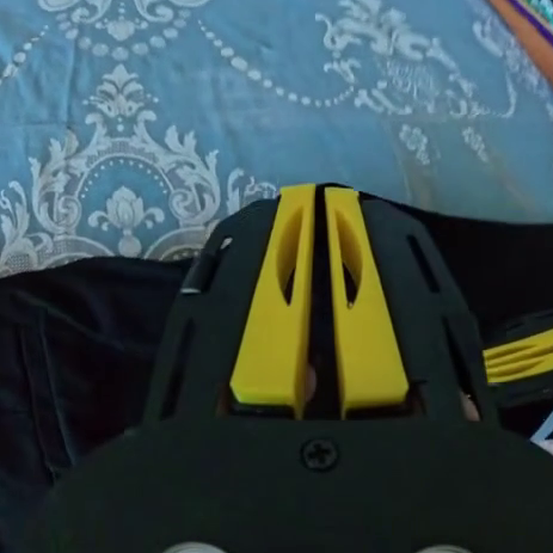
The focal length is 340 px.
What distance is the surface at (x=263, y=55) from the camera at? Report lengths in m.
0.611 m.

Please compute the straight-line distance between the surface at (x=499, y=173) and the surface at (x=263, y=55). Report lengths in m.
0.649 m.

Is the surface at (x=467, y=43) at less than 0.5 m from the camera? True or false?
False.

Measure how far the surface at (x=450, y=108) and the surface at (x=416, y=8) are from each other. Report lengths in m.
0.433 m.

